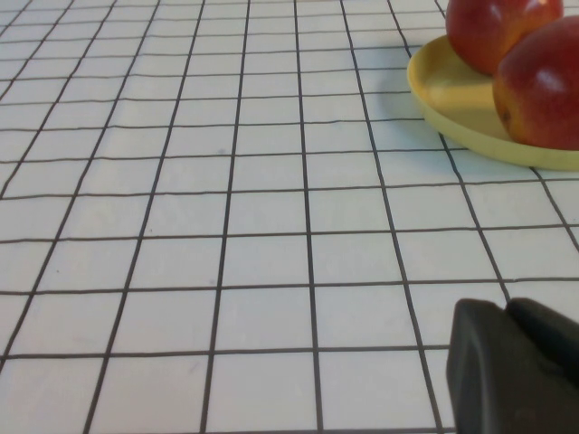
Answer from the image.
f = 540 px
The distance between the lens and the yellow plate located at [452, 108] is 410 mm.
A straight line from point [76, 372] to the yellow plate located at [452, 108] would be 311 mm long.
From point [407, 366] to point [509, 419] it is 183 mm.
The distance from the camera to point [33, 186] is 368 mm.
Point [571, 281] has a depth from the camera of 281 mm.
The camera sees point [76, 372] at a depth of 256 mm.
